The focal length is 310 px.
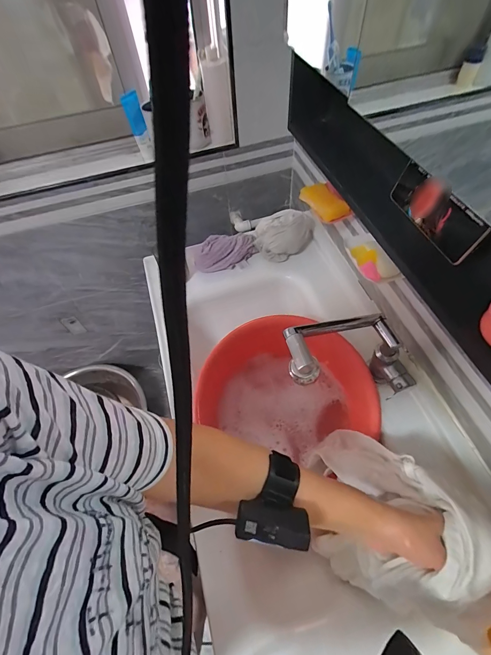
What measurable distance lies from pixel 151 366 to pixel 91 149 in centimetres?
107.3

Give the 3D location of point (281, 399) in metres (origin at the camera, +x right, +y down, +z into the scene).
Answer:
(0.082, 0.163, 0.706)

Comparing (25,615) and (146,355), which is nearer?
(25,615)

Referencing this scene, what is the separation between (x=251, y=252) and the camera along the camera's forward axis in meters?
0.907

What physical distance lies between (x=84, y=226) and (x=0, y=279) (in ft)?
1.078

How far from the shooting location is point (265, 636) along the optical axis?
45.7 cm

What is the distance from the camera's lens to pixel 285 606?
0.487 metres

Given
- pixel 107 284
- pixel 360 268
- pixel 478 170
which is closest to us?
pixel 360 268

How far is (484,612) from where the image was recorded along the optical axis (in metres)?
0.328

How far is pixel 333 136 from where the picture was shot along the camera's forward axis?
732 mm

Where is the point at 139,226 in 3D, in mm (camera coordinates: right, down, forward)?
(-371, -356, 1099)

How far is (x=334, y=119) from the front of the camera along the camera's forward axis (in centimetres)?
70.5

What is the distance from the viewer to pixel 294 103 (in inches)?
26.66

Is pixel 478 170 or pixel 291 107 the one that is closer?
pixel 291 107

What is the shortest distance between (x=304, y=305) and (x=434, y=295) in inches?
12.74

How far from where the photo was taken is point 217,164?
1029 millimetres

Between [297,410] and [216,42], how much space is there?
0.974 metres

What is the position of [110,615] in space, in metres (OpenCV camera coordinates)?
(-0.087, 0.187, 0.203)

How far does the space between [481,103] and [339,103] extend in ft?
2.736

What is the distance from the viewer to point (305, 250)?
0.900 meters

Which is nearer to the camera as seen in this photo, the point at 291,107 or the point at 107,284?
the point at 291,107

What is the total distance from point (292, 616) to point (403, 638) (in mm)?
276

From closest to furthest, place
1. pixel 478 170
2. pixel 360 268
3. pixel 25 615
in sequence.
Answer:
1. pixel 25 615
2. pixel 360 268
3. pixel 478 170
